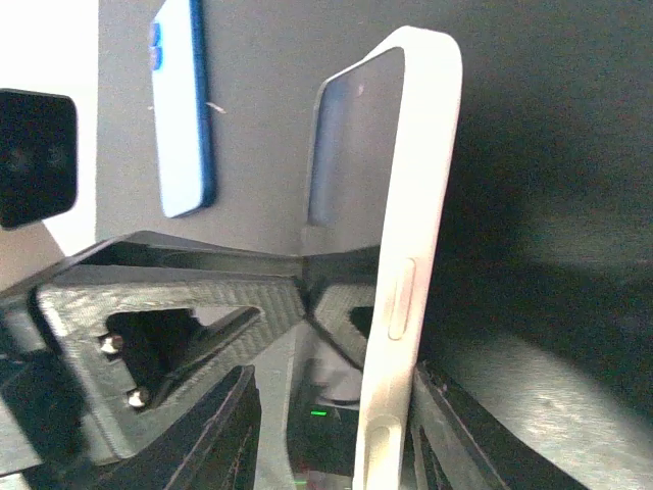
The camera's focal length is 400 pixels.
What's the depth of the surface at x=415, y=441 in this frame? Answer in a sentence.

The range from the camera to the surface at x=415, y=441 is 9.1 cm.

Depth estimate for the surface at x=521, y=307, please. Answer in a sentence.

The depth of the surface at x=521, y=307 is 10.8 cm.

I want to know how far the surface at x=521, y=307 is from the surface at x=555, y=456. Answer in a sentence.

The direct distance between the surface at x=521, y=307 and the surface at x=555, y=456 works out to 3.9 cm.

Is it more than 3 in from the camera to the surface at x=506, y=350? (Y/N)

Y

